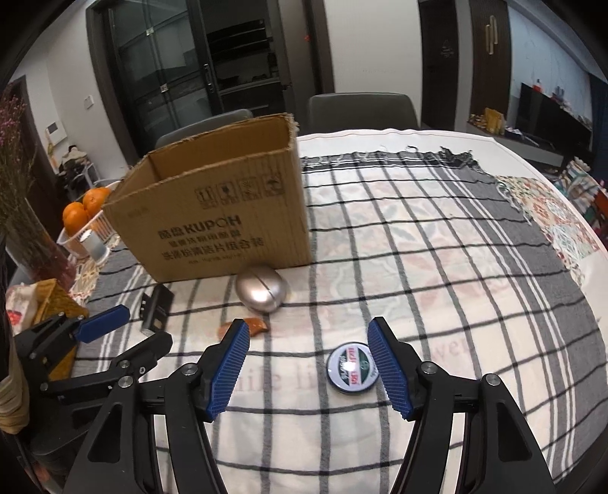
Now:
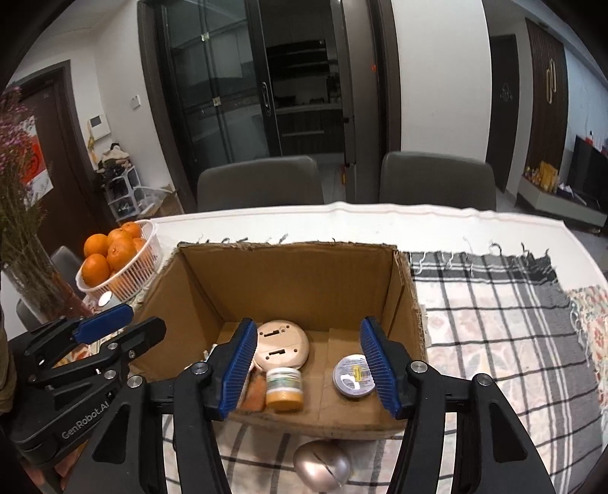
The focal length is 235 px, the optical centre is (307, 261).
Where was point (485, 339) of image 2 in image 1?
[400, 197]
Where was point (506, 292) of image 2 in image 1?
[421, 171]
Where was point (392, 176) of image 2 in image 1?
[317, 114]
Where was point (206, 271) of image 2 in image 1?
[167, 168]
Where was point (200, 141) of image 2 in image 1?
[152, 128]
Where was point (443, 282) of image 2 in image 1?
[358, 168]
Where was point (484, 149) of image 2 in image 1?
[417, 94]
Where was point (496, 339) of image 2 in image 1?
[412, 197]
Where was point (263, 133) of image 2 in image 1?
[209, 110]
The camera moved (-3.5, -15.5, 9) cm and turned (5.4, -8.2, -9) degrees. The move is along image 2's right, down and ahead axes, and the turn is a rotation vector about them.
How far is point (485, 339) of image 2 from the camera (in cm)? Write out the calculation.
Match in image 1: (400, 197)
Lens distortion: too large to triangulate
Depth by eye ≈ 24.9 cm
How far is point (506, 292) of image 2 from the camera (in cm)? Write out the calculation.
Match in image 1: (421, 171)
Lens distortion: too large to triangulate
Depth by eye ≈ 29.7 cm
